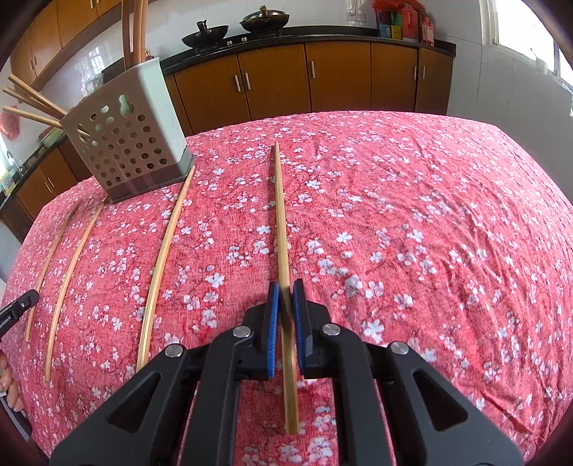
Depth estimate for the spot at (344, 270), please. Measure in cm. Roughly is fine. 14 centimetres.
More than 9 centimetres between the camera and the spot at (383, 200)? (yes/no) Yes.
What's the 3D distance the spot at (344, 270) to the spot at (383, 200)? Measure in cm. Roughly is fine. 8 centimetres.
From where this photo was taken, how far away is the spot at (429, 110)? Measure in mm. 1287 millimetres.
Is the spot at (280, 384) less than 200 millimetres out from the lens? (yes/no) Yes.
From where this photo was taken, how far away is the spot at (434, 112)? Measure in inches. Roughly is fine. 51 inches.
